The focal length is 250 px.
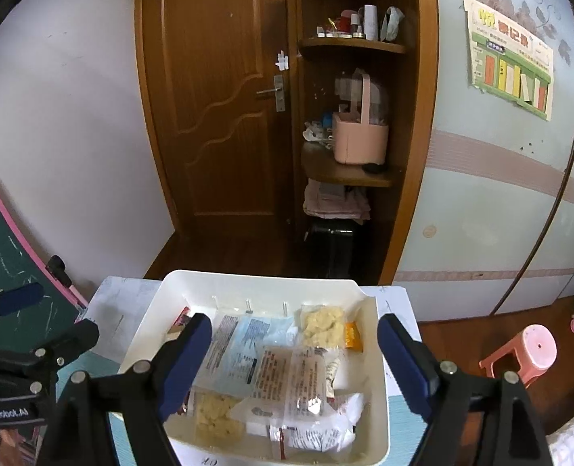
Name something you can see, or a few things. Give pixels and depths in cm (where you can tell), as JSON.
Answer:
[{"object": "clear bread pack", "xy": [289, 379]}, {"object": "white bin", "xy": [378, 415], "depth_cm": 19.3}, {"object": "pink stool", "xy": [524, 352]}, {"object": "pale blue pack", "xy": [245, 342], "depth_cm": 30.8}]

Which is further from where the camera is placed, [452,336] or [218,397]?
[452,336]

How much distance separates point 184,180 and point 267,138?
23.52 inches

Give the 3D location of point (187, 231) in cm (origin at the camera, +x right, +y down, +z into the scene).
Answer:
(-70.2, -1.7, 165.2)

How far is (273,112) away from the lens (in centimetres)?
115.0

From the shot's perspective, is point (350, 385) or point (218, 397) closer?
point (218, 397)

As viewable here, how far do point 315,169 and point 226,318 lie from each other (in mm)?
582

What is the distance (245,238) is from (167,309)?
1.295 m

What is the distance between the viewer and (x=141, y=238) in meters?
1.274

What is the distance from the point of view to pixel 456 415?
0.138 ft

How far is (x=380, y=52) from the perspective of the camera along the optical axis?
24.38 inches

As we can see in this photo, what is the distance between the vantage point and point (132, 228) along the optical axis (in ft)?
3.881

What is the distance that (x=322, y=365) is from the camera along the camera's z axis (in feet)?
0.801

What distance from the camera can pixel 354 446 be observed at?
0.205 meters

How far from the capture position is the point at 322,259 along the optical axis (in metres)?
1.140

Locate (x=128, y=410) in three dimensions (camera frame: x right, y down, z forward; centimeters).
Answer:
(-4.7, 5.0, 4.6)

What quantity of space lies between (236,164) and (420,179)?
100.9 centimetres

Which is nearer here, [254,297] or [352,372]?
[352,372]
